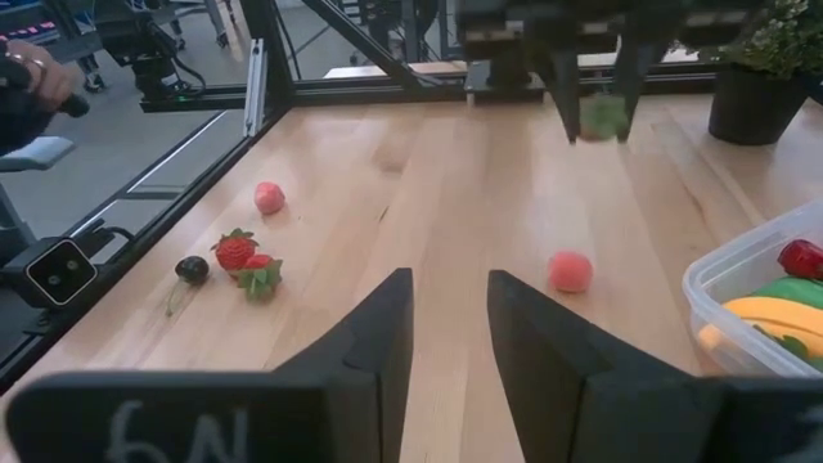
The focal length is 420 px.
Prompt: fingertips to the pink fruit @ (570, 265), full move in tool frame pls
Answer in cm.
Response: right: 10.8 cm / down: 7.5 cm / forward: 18.0 cm

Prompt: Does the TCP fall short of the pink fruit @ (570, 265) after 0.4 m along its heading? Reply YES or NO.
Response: NO

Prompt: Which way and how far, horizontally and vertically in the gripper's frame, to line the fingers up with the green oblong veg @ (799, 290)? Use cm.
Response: right: 23.1 cm / down: 6.8 cm

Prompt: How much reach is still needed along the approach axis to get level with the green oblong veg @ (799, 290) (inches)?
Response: 5.1 in

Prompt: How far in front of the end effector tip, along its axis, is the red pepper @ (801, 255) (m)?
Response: 0.145 m

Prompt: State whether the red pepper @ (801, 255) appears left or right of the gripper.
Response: right

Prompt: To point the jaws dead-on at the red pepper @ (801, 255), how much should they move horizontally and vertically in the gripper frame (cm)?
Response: right: 24.1 cm / down: 5.1 cm

